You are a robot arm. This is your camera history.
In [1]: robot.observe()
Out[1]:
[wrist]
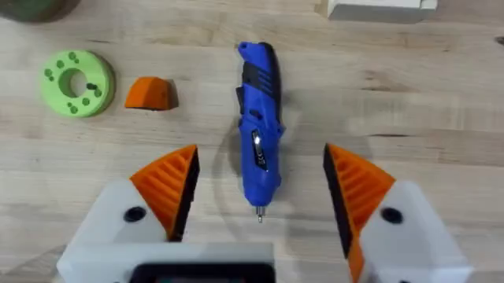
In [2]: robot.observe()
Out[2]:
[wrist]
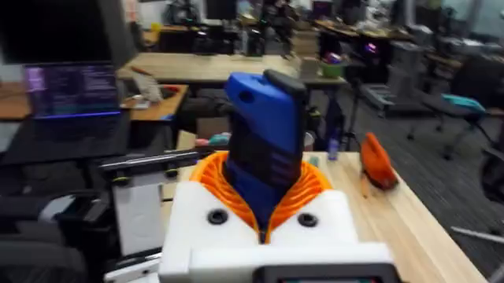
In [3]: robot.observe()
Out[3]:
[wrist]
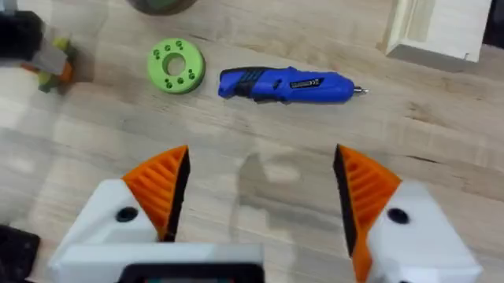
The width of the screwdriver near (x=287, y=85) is 52 mm.
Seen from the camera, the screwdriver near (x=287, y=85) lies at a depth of 423 mm.
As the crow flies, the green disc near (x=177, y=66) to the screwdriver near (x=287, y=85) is 186 mm.
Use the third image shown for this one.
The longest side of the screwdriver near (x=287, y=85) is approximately 203 mm.
